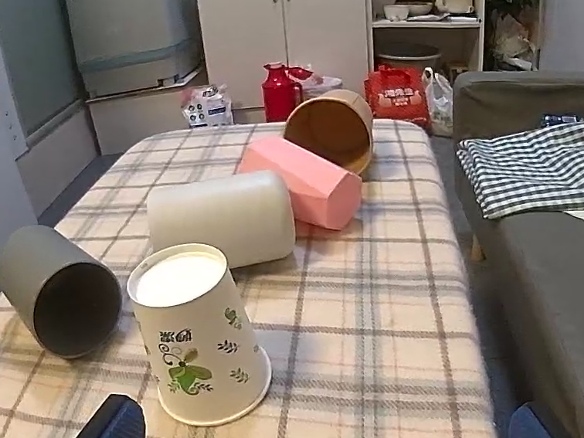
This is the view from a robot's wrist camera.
Q: What would the white cup located at (211, 365) measure tip to tip?
A: 4.0 in
Q: Distance from the white cup located at (211, 365) to the grey cup located at (60, 291)?
A: 7.1 in
Q: How far should the jaws open to grab the white cup located at (211, 365)?
A: 2.2 in
Q: depth from camera for the white cup located at (211, 365)
A: 9.3 in
